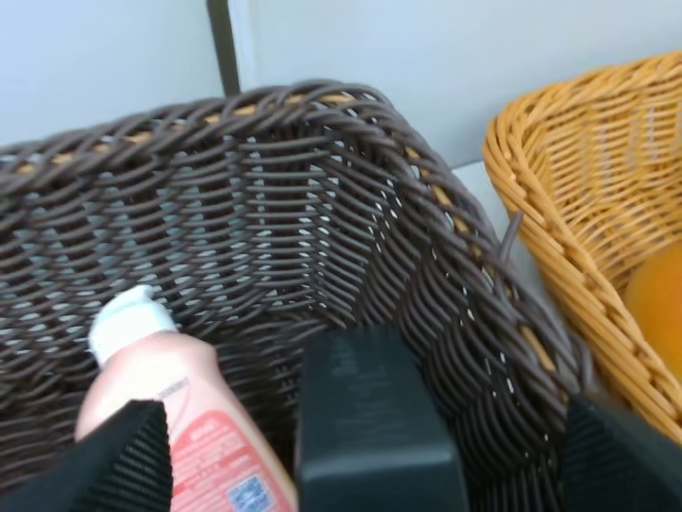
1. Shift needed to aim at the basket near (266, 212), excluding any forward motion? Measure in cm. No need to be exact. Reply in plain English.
Lining the jaws up with the basket near (266, 212) requires a translation of 3 cm left and 0 cm up.
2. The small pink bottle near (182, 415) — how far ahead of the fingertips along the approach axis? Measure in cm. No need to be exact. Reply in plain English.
The remaining forward travel before the fingers are even with the small pink bottle near (182, 415) is 6 cm.
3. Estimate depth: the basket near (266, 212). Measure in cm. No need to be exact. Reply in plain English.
The camera is separated from the basket near (266, 212) by 23 cm.
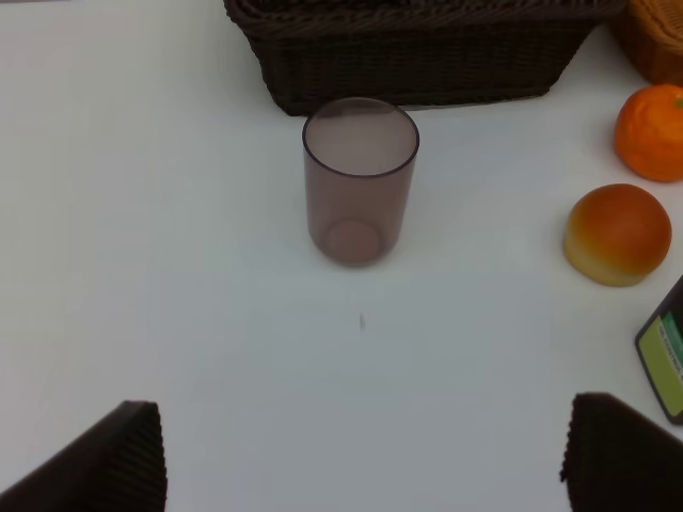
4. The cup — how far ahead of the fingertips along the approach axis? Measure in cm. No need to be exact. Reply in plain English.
The remaining forward travel before the fingers are even with the cup is 24 cm.
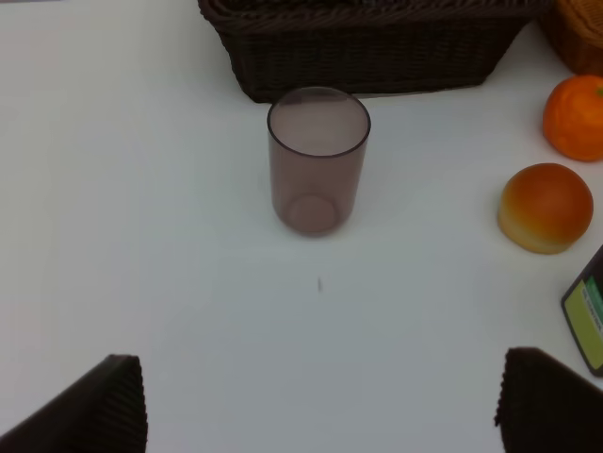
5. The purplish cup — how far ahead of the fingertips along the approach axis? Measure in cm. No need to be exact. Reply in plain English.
The remaining forward travel before the fingers are even with the purplish cup is 24 cm.
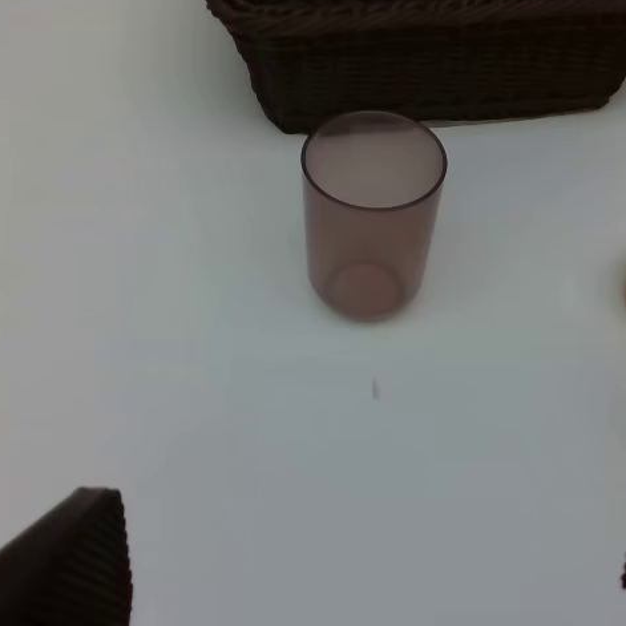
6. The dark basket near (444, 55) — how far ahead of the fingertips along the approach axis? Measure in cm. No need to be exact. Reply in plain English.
The remaining forward travel before the fingers are even with the dark basket is 40 cm.
